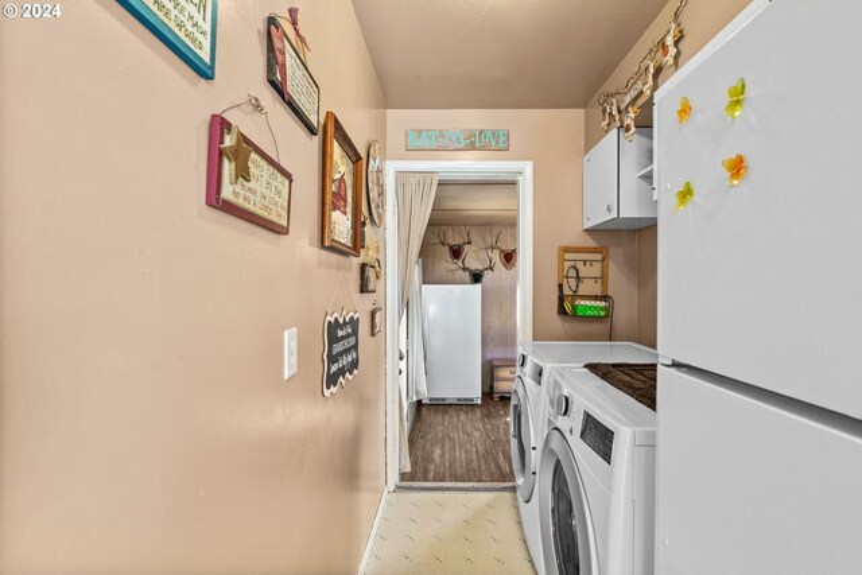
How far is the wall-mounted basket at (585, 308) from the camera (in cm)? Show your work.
Endpoints: (558, 306), (612, 307)
Real size ≈ 32.7 cm
Size in the image = sqrt((612 - 558)^2 + (307 - 306)^2) = 54 px
Focal length ≈ 420 px
Depth = focal length * real size / size in the image = 420 * 32.7 / 54 = 254.3 cm
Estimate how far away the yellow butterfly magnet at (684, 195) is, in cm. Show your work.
Endpoints: (693, 186), (676, 206)
Real size ≈ 4.2 cm
Size in the image = sqrt((693 - 676)^2 + (206 - 186)^2) = 26 px
Depth = focal length * real size / size in the image = 420 * 4.2 / 26 = 67.8 cm
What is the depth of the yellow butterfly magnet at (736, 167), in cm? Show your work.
Endpoints: (729, 157), (739, 183)
Real size ≈ 3.7 cm
Size in the image = sqrt((739 - 729)^2 + (183 - 157)^2) = 28 px
Depth = focal length * real size / size in the image = 420 * 3.7 / 28 = 55.5 cm
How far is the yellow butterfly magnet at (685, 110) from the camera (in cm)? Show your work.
Endpoints: (687, 97), (680, 123)
Real size ≈ 4.2 cm
Size in the image = sqrt((687 - 680)^2 + (123 - 97)^2) = 27 px
Depth = focal length * real size / size in the image = 420 * 4.2 / 27 = 65.3 cm
